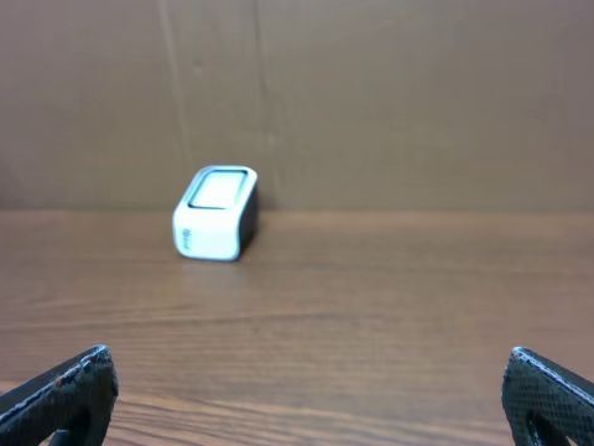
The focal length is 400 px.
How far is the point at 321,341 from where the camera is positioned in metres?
0.38

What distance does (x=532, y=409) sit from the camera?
0.08 metres

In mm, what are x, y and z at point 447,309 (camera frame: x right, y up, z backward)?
(154, -88, -405)

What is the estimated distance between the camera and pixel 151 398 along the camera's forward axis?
0.34 m

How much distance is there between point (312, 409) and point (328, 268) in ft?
0.67

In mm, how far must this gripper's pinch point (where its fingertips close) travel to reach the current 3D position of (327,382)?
260

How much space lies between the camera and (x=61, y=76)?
2.148ft

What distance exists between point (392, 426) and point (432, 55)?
460 millimetres

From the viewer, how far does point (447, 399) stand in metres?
0.31

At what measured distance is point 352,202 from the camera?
2.106ft

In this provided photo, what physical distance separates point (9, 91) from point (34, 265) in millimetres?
332

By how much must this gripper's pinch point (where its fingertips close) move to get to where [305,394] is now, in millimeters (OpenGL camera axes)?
(5, -105, -231)

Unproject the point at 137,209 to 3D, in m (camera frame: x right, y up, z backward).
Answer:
(-0.281, 0.023, -0.718)

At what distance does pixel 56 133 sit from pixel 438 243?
0.66 metres

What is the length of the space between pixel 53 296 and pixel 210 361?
0.25 meters

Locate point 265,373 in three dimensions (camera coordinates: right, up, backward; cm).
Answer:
(-2.7, -13.1, -34.9)

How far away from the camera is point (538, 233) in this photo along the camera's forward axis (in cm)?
52.7

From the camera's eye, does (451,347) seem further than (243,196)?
No

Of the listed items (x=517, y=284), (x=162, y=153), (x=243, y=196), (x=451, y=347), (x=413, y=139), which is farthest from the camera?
(x=162, y=153)

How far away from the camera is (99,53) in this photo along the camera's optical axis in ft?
2.05

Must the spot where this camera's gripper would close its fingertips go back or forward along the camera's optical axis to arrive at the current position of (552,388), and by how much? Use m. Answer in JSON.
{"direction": "back", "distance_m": 0.020}

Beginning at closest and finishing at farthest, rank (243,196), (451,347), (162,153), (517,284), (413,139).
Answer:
(451,347) < (517,284) < (243,196) < (413,139) < (162,153)

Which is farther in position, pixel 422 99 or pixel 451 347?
pixel 422 99

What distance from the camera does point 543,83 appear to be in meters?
0.52

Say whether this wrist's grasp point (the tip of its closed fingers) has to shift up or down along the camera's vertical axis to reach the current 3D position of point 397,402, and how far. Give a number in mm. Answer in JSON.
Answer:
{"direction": "down", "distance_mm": 105}

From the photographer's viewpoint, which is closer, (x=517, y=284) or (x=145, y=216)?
(x=517, y=284)

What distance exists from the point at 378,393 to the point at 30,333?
0.36 metres
